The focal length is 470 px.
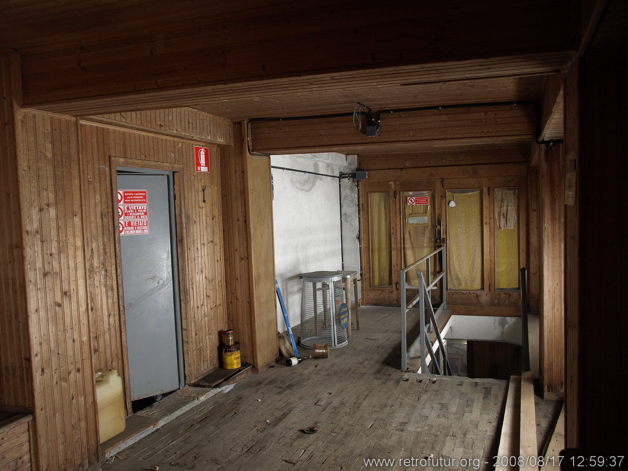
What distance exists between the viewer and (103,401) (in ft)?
11.4

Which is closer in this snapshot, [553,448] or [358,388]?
[553,448]

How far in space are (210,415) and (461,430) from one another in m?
2.08

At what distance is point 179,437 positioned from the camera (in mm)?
3676

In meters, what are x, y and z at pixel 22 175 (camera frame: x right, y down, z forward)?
(-1.71, -0.35, 2.77)

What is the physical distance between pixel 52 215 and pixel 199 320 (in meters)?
2.09

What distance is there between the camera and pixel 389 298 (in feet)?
27.1

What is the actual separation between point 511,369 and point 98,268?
6.78 metres

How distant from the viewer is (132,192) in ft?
13.2

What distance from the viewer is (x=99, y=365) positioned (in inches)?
142

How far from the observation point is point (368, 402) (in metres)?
4.29

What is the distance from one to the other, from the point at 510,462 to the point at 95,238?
3341mm

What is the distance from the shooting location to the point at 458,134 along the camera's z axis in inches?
174

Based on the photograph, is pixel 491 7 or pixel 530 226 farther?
pixel 530 226

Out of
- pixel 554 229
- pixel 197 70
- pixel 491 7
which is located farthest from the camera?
pixel 554 229

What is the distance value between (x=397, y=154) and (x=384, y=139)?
11.0ft

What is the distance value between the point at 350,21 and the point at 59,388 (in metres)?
2.76

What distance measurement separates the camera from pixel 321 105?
14.2ft

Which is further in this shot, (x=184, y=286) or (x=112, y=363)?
(x=184, y=286)

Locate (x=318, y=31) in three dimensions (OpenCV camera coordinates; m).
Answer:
(0.02, -0.95, 2.21)

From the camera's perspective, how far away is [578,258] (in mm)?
1874

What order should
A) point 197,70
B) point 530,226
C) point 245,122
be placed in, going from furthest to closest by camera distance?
point 530,226, point 245,122, point 197,70

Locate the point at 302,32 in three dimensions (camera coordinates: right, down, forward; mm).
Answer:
(-54, -957, 2229)
